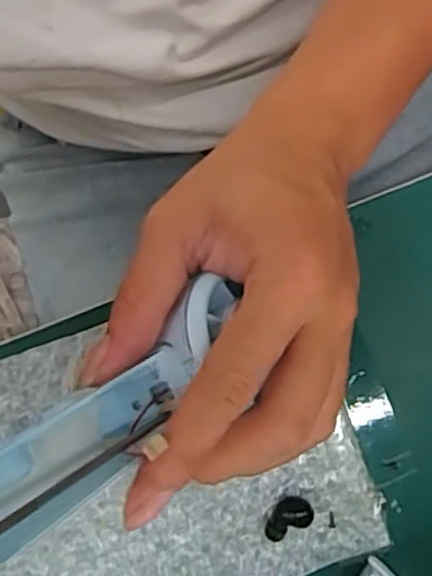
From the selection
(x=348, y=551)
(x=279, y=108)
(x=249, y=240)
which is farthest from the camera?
(x=348, y=551)

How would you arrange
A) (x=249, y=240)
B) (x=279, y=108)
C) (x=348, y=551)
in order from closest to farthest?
(x=249, y=240), (x=279, y=108), (x=348, y=551)

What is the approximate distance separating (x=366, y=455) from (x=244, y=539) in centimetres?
5.9

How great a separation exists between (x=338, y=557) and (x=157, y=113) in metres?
0.238

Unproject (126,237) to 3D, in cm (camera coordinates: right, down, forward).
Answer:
(-5.8, -3.5, 46.9)

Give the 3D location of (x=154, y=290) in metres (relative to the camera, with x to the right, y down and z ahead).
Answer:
(-0.020, 0.000, 0.238)

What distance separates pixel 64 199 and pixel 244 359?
28.4 cm

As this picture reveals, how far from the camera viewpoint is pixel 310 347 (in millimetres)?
226

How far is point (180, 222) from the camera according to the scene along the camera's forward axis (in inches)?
9.59

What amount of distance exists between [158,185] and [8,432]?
0.662 feet

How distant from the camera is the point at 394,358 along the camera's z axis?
29.4cm

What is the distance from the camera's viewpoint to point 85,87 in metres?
0.354

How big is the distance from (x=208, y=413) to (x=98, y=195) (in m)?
0.281

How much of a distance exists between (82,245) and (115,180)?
4.8 cm

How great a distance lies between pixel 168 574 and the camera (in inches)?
11.70

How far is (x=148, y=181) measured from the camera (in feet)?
1.499

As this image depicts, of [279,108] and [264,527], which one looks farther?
[264,527]

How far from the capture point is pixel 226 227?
23.6cm

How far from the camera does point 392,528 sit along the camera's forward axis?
288mm

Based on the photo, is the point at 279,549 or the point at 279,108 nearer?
the point at 279,108

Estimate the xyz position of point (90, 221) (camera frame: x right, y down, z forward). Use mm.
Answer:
(-81, -45, 467)

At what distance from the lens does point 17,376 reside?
30.8 centimetres
